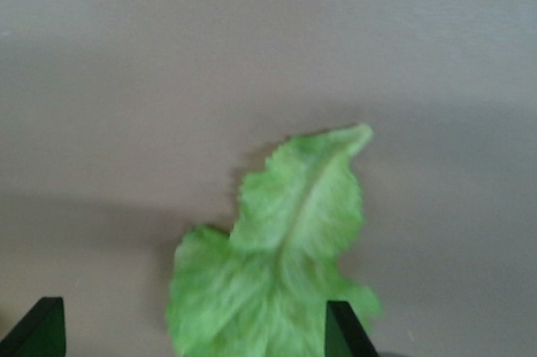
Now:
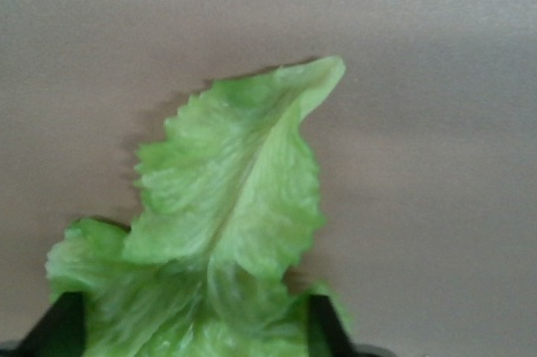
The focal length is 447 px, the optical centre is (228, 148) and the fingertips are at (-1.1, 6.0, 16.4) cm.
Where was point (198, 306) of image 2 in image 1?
[272, 285]
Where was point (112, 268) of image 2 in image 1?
[217, 257]
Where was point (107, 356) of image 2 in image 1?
[212, 319]
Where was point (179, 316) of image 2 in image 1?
[260, 291]
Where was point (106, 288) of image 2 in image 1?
[213, 271]
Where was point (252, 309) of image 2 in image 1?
[311, 283]
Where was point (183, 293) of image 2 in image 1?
[264, 273]
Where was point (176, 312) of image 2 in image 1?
[259, 288]
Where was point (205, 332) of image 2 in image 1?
[276, 303]
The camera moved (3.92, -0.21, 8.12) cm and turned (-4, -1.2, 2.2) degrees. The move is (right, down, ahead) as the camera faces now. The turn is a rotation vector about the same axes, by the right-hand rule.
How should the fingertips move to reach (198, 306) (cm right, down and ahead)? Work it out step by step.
Match in image 1: (272, 285)
Lens distortion: small
Without the rotation = (272, 285) rotated by (4, 1.2, -2.2) degrees = (285, 250)
Shift in x = 285 - 198 = 87 px
Pixels from centre = 285 - 228 = 57 px
Depth = (focal length * move right - pixels from centre * move ahead) / shift = (447 * 3.92 - 57 * 8.12) / 87 = (1752.24 - 462.84) / 87 = 1289.4 / 87 = 14.8 cm
Right of the camera = (x - centre x) * depth / focal length = (198 - 228) * 14.8 / 447 = -1.0 cm
Down from the camera = (y - centre y) * depth / focal length = (306 - 148) * 14.8 / 447 = 5.2 cm
From the fingertips = (right, down, depth) - fingertips = (-1.0, 5.2, 14.8) - (-1.1, 6.0, 16.4) = (0.1, -0.8, -1.6) cm
Between the fingers? yes
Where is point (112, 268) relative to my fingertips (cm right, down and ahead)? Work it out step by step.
Match in image 1: (217, 257)
Lens distortion: small
Without the rotation = (217, 257) rotated by (4, 1.2, -2.2) degrees = (230, 225)
Shift in x = 230 - 112 = 118 px
Pixels from centre = 230 - 228 = 2 px
Depth = (focal length * move right - pixels from centre * move ahead) / shift = (447 * 3.92 - 2 * 8.12) / 118 = (1752.24 - 16.24) / 118 = 1736 / 118 = 14.7 cm
Right of the camera = (x - centre x) * depth / focal length = (112 - 228) * 14.7 / 447 = -3.8 cm
Down from the camera = (y - centre y) * depth / focal length = (268 - 148) * 14.7 / 447 = 3.9 cm
From the fingertips = (right, down, depth) - fingertips = (-3.8, 3.9, 14.7) - (-1.1, 6.0, 16.4) = (-2.7, -2.1, -1.7) cm
Between the fingers? no
